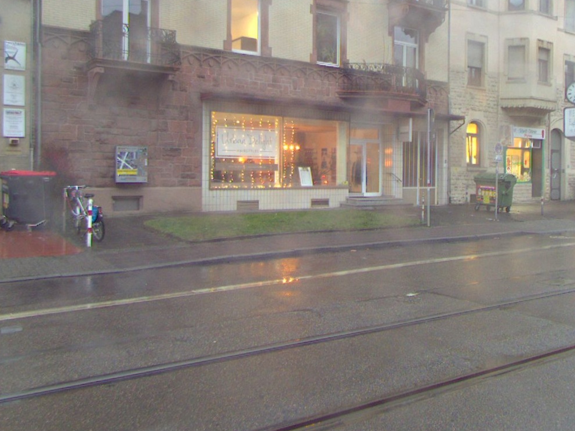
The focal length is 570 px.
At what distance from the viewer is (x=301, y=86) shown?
2006 cm

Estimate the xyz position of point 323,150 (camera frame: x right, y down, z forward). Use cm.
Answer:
(171, -293, 2648)

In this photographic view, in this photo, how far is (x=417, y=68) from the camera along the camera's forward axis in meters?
22.5

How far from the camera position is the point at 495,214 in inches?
745

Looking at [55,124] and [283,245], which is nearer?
[283,245]

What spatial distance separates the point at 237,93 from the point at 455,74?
11445 mm

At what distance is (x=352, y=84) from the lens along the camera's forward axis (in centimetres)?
2137

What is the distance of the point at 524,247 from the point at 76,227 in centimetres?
951

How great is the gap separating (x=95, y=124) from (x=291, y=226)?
22.6ft

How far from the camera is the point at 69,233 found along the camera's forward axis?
1193 cm

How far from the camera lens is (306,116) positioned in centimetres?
2091

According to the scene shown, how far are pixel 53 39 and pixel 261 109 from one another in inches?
267

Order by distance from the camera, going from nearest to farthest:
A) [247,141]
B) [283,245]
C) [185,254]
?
1. [185,254]
2. [283,245]
3. [247,141]

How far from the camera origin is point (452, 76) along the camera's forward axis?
960 inches

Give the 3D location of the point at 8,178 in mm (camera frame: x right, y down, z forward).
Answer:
(-6161, -794, 12762)

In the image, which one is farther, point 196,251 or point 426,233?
point 426,233

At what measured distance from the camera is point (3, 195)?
13079 millimetres

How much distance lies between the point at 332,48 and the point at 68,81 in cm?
995

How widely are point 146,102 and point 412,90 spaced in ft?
34.4

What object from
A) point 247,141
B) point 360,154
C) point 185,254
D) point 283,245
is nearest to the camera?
point 185,254

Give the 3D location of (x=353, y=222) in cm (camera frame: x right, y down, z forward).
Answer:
(169, 17, 1456)

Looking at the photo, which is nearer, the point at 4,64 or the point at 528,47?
the point at 4,64

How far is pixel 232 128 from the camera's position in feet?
61.3
